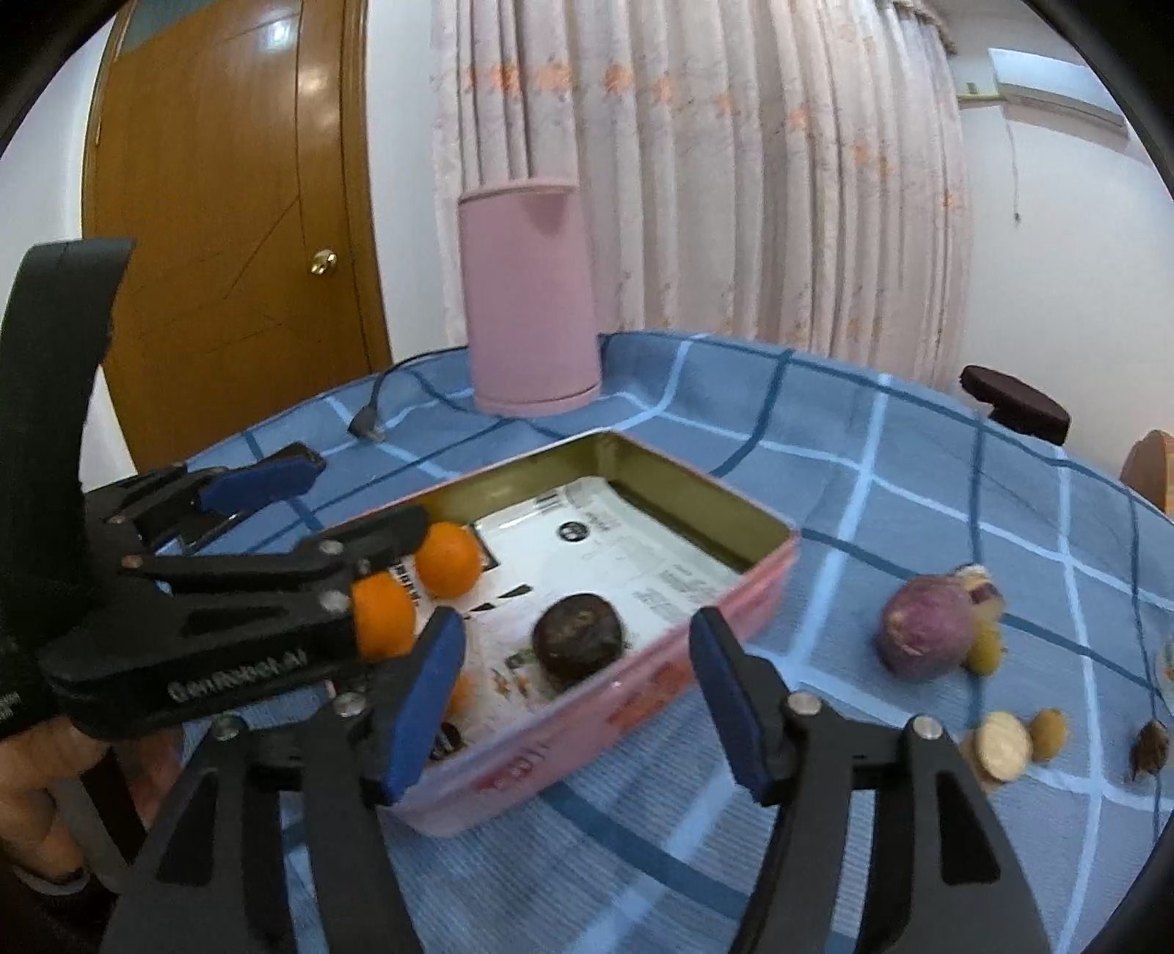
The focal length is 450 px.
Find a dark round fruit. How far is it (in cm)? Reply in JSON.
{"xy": [579, 637], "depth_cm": 17.3}
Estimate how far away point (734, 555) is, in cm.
23.1
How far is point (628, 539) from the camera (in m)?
0.26
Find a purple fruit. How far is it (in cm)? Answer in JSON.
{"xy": [926, 632], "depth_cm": 13.9}
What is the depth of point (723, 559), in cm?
23.6
